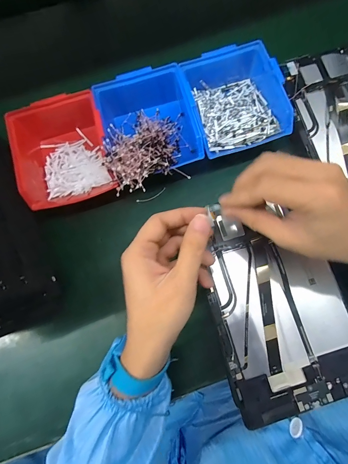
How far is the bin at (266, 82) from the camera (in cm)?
37.9
